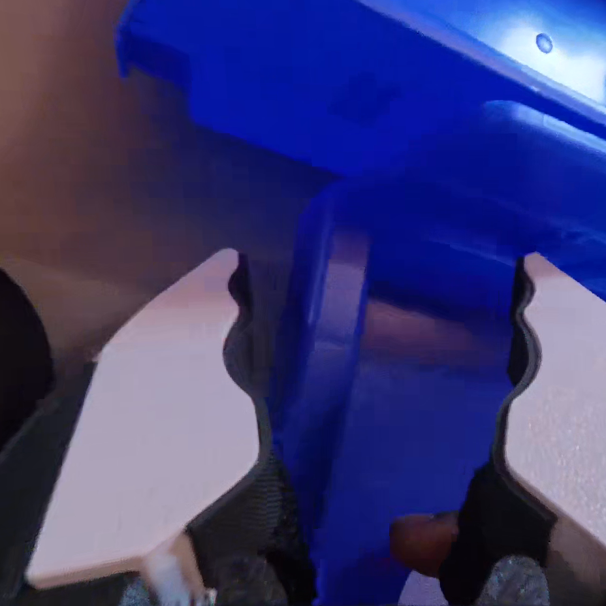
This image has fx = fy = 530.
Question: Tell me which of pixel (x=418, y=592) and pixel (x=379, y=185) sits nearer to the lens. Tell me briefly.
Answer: Pixel (x=379, y=185), it seems.

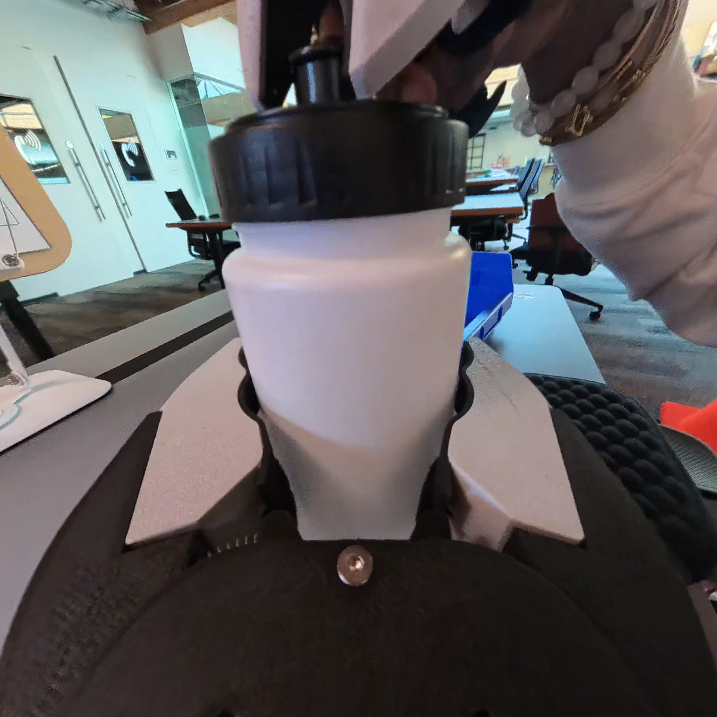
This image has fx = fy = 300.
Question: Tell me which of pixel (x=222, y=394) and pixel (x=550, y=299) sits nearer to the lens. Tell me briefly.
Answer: Pixel (x=222, y=394), it seems.

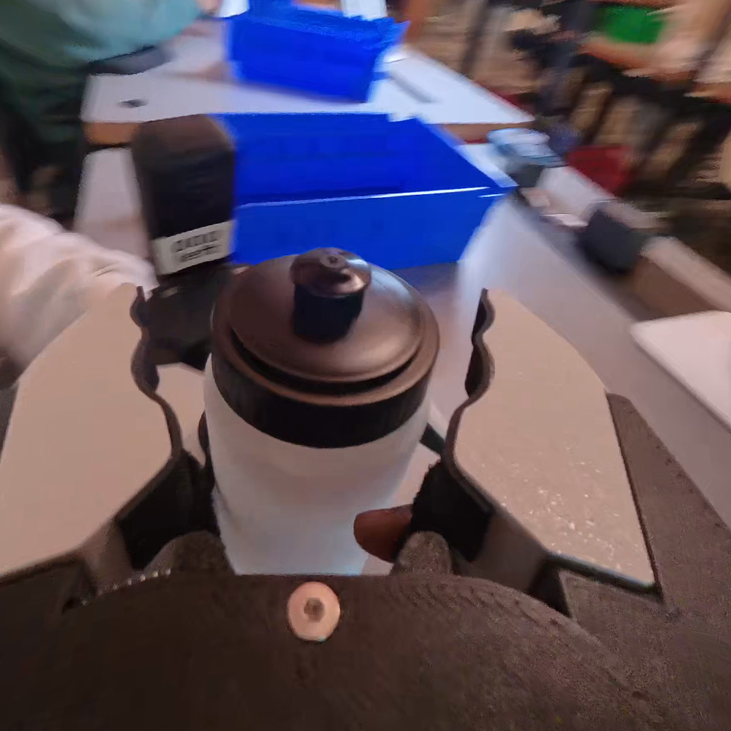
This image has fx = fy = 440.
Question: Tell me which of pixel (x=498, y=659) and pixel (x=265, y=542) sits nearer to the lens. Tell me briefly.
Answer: Pixel (x=498, y=659), it seems.

